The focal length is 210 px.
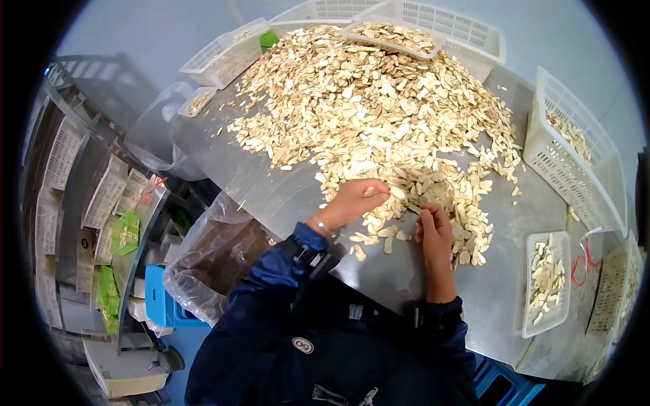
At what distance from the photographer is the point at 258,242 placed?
108.9 centimetres

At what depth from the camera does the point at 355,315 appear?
0.41 m

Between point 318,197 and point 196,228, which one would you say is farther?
point 196,228

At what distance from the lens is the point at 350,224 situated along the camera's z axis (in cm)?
47.5

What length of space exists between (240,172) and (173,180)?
1.78m

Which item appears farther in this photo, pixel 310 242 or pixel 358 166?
pixel 358 166

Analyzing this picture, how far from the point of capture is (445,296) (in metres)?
0.31

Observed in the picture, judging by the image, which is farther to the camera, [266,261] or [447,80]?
[447,80]

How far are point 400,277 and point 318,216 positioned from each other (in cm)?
22.2

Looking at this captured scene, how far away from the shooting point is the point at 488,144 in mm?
475

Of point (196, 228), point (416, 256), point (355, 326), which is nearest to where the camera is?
point (355, 326)

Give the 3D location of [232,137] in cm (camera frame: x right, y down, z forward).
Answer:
(-38.3, -23.2, 67.4)

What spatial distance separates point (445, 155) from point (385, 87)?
0.800 ft

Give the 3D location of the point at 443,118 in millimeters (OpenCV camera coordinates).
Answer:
(291, -223, 477)

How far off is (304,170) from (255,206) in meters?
0.17

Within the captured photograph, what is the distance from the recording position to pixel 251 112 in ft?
2.33

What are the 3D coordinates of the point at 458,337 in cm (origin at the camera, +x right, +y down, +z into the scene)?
(23.4, 26.2, 27.8)

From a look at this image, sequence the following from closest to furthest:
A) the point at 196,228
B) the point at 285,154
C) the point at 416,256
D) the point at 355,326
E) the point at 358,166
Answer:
the point at 355,326
the point at 416,256
the point at 358,166
the point at 285,154
the point at 196,228

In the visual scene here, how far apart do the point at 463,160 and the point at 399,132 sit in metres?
0.20

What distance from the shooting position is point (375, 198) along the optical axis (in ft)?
1.24

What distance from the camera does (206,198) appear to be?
1.50m

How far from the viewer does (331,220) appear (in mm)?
362

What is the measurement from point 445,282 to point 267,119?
0.68 meters
